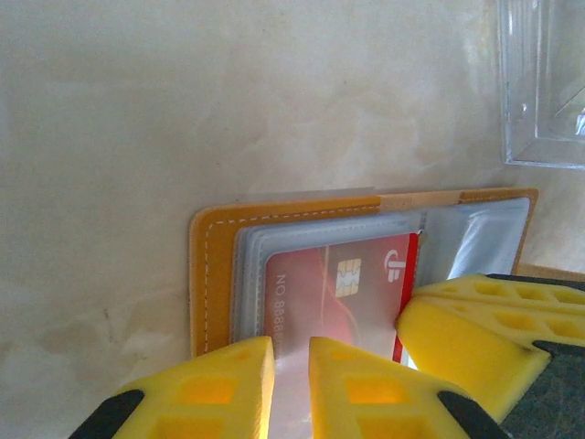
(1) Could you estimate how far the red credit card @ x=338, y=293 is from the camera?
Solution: 10.3 centimeters
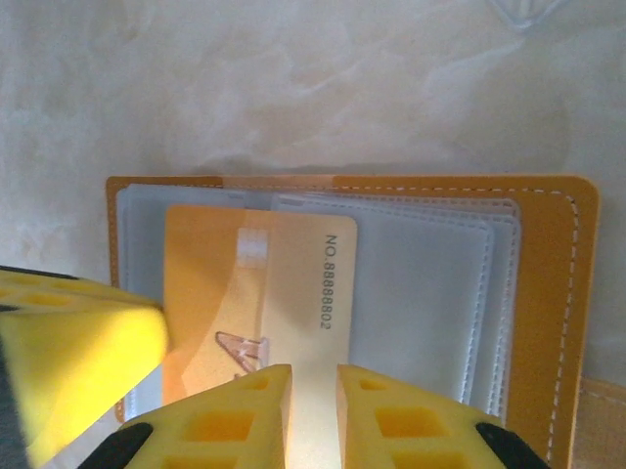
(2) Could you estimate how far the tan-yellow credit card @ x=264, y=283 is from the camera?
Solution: 10.7 centimeters
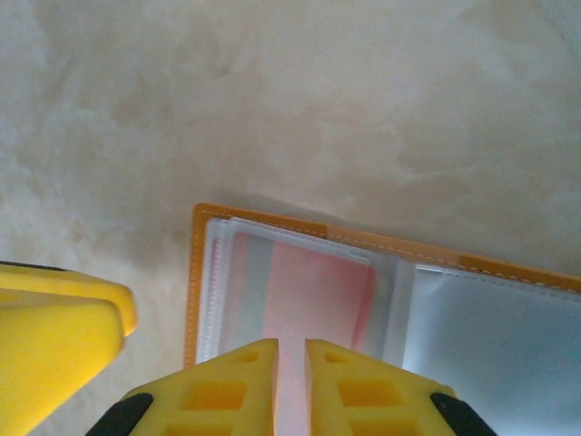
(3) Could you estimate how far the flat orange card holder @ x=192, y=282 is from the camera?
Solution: 16.3 centimeters
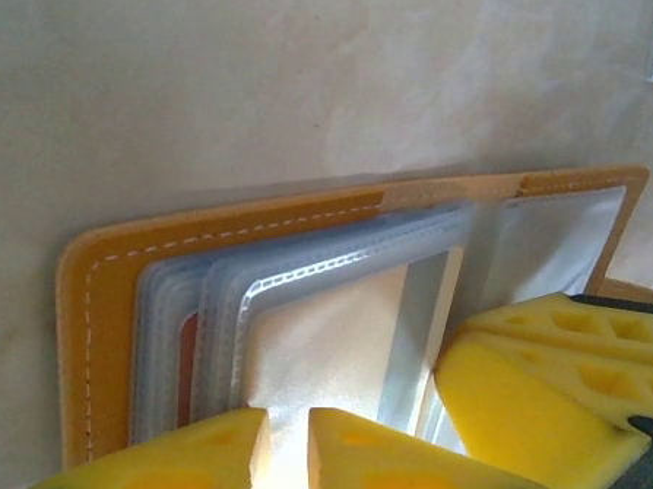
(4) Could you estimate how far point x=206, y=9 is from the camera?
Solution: 7.1 centimeters
